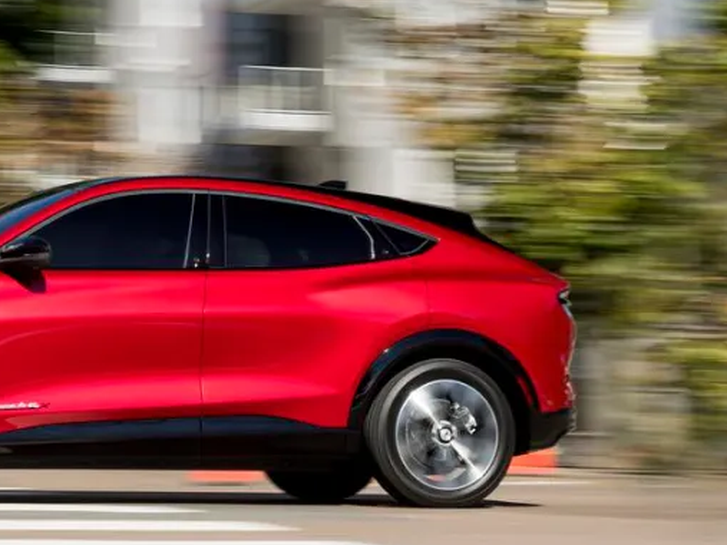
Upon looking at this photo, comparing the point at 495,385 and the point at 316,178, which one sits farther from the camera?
the point at 316,178

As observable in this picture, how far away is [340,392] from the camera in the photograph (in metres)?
11.2

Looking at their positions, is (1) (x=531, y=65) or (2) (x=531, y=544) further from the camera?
(1) (x=531, y=65)

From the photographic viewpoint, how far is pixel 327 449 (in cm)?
1114

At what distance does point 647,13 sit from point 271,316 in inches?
274

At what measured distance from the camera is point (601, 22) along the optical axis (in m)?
16.8

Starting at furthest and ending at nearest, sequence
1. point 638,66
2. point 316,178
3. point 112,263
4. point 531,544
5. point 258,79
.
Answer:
point 258,79
point 316,178
point 638,66
point 112,263
point 531,544

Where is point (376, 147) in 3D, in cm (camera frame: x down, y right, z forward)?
(-164, 16, 3114)

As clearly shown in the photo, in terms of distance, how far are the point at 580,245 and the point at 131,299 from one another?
5.86 metres

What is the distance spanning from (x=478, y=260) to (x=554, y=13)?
17.9 ft

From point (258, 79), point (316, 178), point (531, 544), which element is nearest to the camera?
point (531, 544)

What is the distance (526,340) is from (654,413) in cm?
430

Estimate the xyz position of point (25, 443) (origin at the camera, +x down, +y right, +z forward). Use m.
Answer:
(0.77, -1.52, 10.61)

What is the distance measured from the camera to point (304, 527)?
9.77m

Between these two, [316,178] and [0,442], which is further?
[316,178]

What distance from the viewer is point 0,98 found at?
17480 mm

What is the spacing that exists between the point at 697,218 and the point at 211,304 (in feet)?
18.5

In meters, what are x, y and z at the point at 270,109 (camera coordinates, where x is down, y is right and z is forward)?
(-3.28, -1.88, 47.86)

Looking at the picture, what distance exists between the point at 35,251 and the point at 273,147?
122 feet

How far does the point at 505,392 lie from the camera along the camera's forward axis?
11608mm

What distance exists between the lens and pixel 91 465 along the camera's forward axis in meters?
10.8

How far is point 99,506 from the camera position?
1076 centimetres

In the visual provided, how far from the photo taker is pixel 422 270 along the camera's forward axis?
1152 cm
